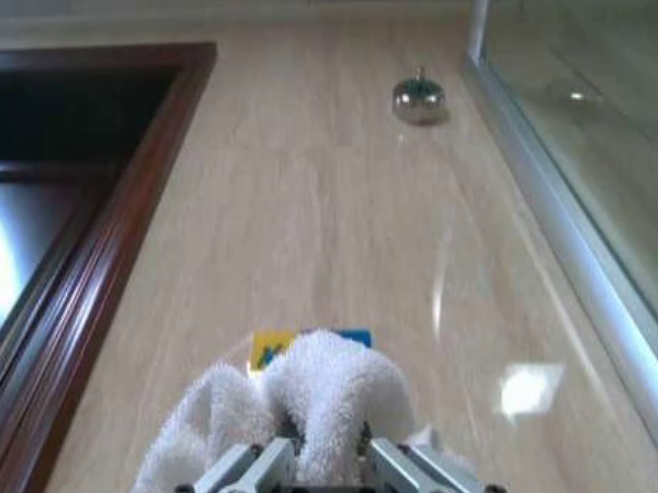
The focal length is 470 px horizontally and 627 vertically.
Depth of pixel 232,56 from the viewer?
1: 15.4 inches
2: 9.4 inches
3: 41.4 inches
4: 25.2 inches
3: 41.4 inches
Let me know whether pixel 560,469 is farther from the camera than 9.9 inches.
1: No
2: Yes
2: Yes
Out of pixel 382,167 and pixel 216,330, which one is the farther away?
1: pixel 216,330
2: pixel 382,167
2: pixel 382,167
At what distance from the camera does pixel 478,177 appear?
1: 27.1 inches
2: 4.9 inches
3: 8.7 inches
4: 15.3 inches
1: 27.1 inches
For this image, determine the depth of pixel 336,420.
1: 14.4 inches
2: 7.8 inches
2: 7.8 inches
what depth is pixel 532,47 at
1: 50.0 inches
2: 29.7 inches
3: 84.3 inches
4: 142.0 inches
2: 29.7 inches
